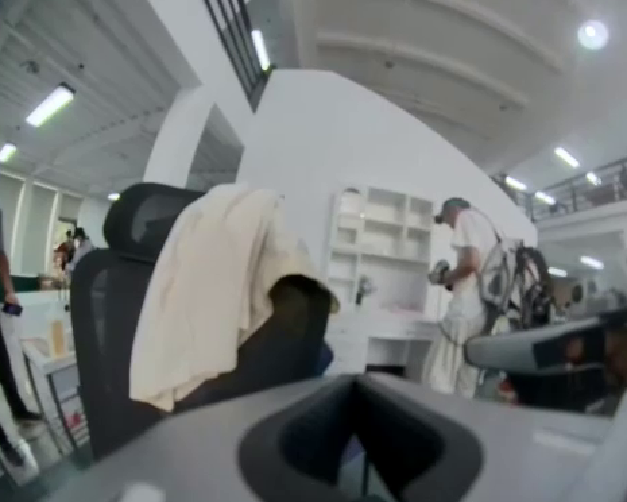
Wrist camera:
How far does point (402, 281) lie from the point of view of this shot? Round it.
78 inches from the camera.

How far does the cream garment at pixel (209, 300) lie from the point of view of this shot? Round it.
12 inches from the camera.

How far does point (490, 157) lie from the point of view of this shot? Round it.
185 inches from the camera.

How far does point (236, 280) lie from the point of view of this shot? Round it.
12 inches from the camera.

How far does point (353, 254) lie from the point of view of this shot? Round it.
79 inches from the camera.

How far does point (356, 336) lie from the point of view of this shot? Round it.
54 inches from the camera.

